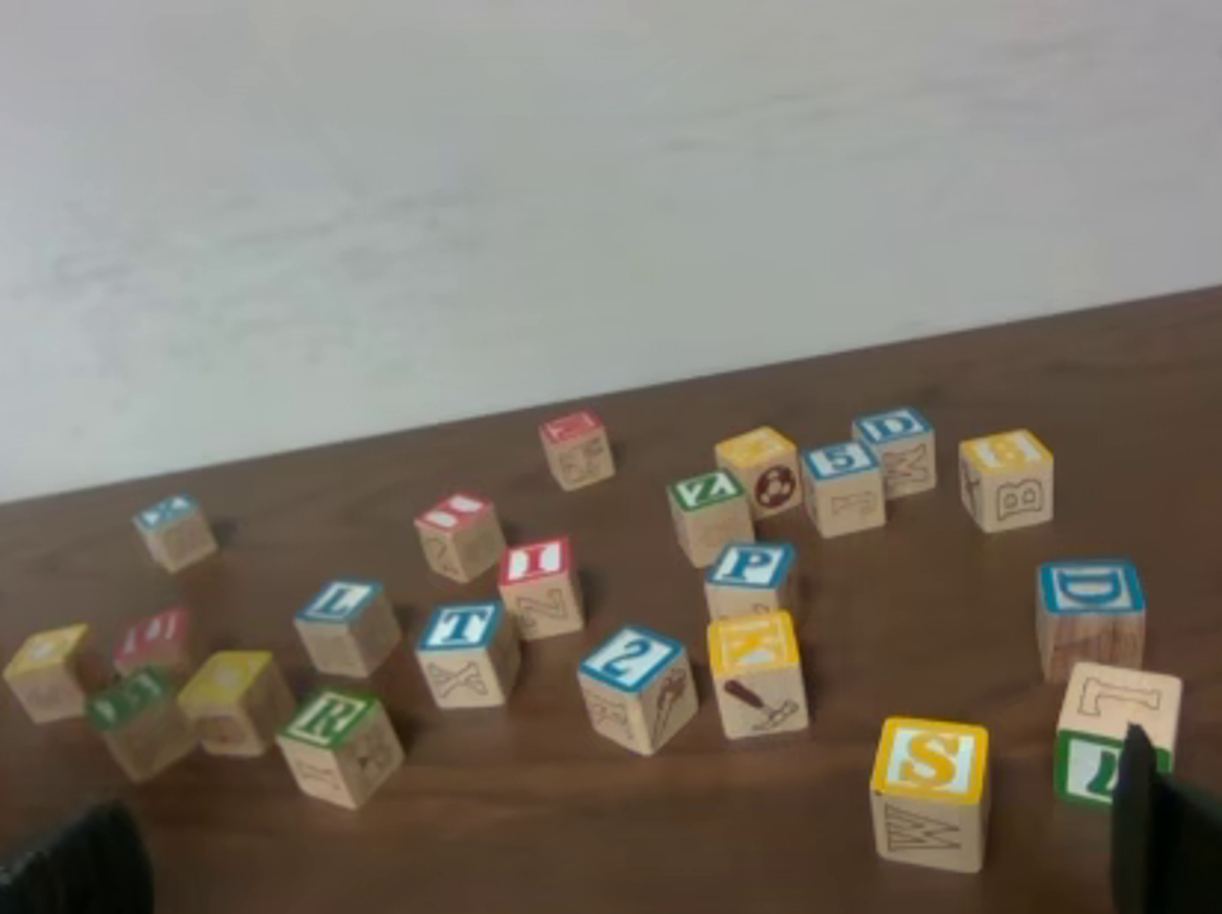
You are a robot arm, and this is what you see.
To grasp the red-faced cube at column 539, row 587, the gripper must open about 1.3 inches.
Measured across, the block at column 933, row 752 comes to 1.2 inches.
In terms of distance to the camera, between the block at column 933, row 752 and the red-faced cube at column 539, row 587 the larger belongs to the red-faced cube.
